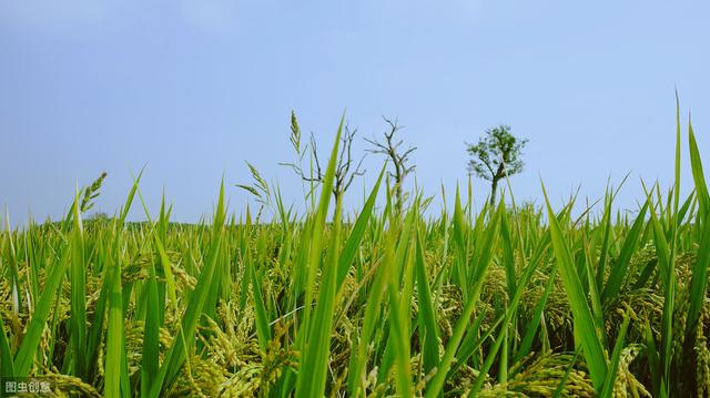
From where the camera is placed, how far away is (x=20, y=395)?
0.90 meters

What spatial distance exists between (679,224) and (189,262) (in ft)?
5.15

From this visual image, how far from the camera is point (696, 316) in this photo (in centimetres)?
131

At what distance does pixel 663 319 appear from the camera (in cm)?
127

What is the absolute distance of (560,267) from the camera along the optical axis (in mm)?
1064

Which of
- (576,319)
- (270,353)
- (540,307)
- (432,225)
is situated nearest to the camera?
(270,353)

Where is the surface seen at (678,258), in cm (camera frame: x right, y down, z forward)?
(88, 16, 158)

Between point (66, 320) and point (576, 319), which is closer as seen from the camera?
point (576, 319)

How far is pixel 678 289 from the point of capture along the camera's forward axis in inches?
54.9

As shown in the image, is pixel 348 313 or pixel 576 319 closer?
pixel 576 319

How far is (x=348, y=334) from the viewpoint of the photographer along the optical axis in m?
1.25

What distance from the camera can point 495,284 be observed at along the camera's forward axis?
1.59 metres

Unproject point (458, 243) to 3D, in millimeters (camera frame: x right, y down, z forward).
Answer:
(282, 121, 1572)

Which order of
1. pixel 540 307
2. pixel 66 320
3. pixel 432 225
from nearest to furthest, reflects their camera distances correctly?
pixel 540 307
pixel 66 320
pixel 432 225

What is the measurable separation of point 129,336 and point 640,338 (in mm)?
1241

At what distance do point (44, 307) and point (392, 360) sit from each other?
61cm

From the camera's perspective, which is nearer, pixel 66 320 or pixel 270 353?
pixel 270 353

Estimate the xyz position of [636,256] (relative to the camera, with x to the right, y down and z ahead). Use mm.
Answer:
(824, 169, 1696)

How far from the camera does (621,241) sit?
2.71 meters

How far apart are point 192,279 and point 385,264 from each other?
61 cm

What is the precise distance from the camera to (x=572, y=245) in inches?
77.9

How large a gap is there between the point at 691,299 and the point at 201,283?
1074mm

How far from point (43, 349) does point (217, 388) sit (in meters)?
0.54
